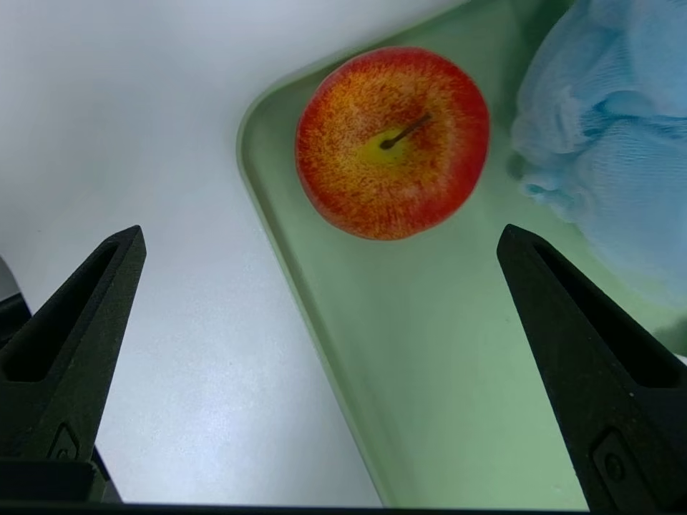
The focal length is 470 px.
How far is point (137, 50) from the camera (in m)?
0.24
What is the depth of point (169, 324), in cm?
25.2
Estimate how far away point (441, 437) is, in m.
0.24
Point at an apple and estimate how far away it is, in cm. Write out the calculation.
Pixel: (392, 133)
Opposite edges: (345, 230), (439, 56)
Span in pixels = sqrt((439 - 345)**2 + (230 - 56)**2) = 198 px
Physical span ~ 7.2 cm
Depth = focal length * physical span / span in pixels = 470 * 7.2 / 198 = 17.1 cm
